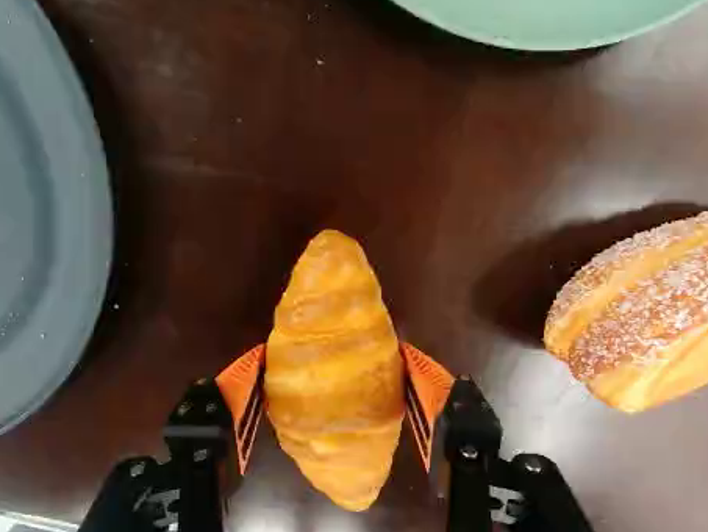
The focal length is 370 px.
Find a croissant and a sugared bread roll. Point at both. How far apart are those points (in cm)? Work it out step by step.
Croissant: at (335, 360), depth ~ 15.4 cm
Sugared bread roll: at (688, 301), depth ~ 14.3 cm
Gap in the image plane ~ 14.0 cm
Depth gap = 15.4 - 14.3 = 1.1 cm
Straight-line distance = sqrt(gap in the image plane**2 + depth gap**2) = sqrt(14.0**2 + 1.1**2) = 14.0 cm
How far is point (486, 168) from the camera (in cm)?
17.9
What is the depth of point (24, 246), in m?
0.169
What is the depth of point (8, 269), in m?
0.171
